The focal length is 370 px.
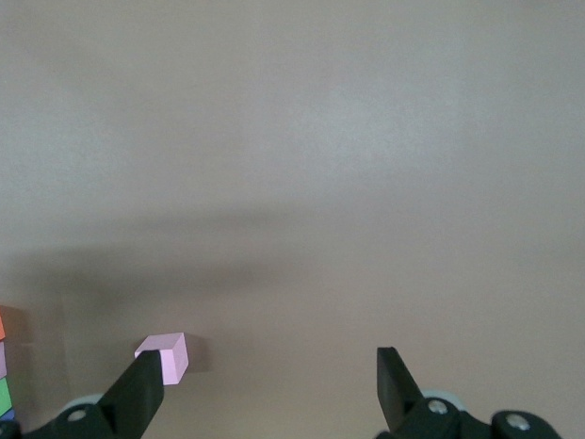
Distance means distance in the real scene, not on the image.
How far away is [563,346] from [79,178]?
85.7cm

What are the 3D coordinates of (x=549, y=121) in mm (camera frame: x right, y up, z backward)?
(398, 153, -556)

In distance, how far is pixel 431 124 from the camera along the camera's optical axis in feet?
1.844

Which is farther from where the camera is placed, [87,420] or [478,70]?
[478,70]

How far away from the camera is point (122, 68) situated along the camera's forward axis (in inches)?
22.06

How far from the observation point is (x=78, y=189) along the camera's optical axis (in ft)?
1.943

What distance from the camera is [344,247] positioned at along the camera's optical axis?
596 mm

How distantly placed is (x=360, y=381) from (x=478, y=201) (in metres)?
0.363

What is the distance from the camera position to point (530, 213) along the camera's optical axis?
579mm

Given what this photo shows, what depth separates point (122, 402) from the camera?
11.5 cm

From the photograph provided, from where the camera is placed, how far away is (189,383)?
2.108ft

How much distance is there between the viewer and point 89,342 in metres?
0.635

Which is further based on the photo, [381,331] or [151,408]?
[381,331]

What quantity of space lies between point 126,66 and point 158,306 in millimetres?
390

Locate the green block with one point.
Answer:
[0, 398]

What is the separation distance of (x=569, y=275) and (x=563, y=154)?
0.201 metres

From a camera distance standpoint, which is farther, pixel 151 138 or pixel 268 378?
pixel 268 378

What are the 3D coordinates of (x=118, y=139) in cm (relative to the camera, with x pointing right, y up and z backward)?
(-27.7, 12.6, -57.8)
